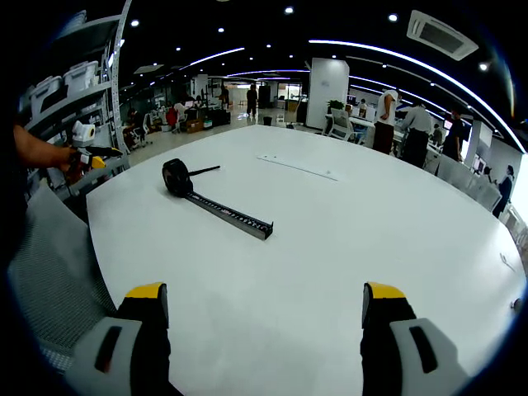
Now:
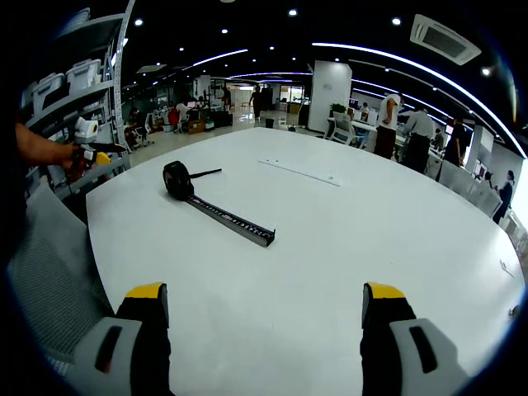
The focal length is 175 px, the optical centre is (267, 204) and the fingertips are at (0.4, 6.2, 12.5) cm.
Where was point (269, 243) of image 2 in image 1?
[267, 236]
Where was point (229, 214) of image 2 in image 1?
[228, 209]
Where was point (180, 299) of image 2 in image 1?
[180, 299]
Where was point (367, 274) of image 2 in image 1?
[365, 269]
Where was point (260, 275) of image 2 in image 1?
[259, 268]
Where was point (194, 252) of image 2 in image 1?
[193, 247]
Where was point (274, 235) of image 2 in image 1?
[272, 228]
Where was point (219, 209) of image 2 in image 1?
[217, 204]
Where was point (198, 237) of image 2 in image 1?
[197, 232]
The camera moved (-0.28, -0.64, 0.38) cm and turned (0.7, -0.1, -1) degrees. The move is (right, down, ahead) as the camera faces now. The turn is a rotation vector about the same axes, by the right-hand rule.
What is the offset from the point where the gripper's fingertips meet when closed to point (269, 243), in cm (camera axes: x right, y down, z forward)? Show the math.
In image 1: (267, 236)
Lens distortion: small
With the camera's turn undone = (267, 236) rotated by (-0.7, 0.1, 1) degrees = (267, 238)
Parallax in y = 238 - 243 = -5 px, too small to triangulate
Depth by eye: about 29.0 cm
Right of the camera = (x - centre x) * depth / focal length = (269 - 267) * 29.0 / 175 = 0.3 cm
Down from the camera = (y - centre y) * depth / focal length = (243 - 204) * 29.0 / 175 = 6.5 cm
From the fingertips = (right, down, depth) - fingertips = (0.3, 6.5, 29.0) - (0.4, 6.2, 12.5) = (-0.1, 0.3, 16.5) cm
Would closing now pinch that exact spot? no
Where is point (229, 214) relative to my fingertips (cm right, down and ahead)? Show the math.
In image 1: (228, 209)
Lens distortion: small
With the camera's turn undone = (228, 209) rotated by (-0.7, 0.1, 1) degrees = (228, 210)
Parallax in y = 210 - 214 = -4 px, too small to triangulate
Depth by eye: about 33.9 cm
Right of the camera = (x - centre x) * depth / focal length = (229 - 267) * 33.9 / 175 = -7.4 cm
Down from the camera = (y - centre y) * depth / focal length = (214 - 204) * 33.9 / 175 = 1.9 cm
From the fingertips = (right, down, depth) - fingertips = (-7.4, 1.9, 33.9) - (0.4, 6.2, 12.5) = (-7.8, -4.3, 21.4) cm
Would closing now pinch that exact spot? no
